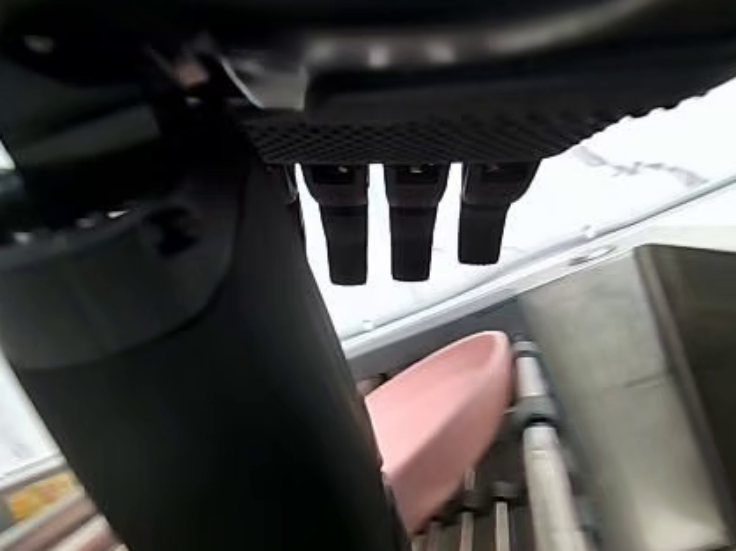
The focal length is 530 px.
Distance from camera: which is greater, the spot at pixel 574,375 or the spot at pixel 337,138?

spot at pixel 574,375

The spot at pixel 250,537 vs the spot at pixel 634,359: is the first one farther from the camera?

No

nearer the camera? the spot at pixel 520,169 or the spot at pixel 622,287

spot at pixel 520,169

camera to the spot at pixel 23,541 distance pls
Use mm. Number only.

258

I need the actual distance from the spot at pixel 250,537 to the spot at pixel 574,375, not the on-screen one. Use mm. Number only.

269

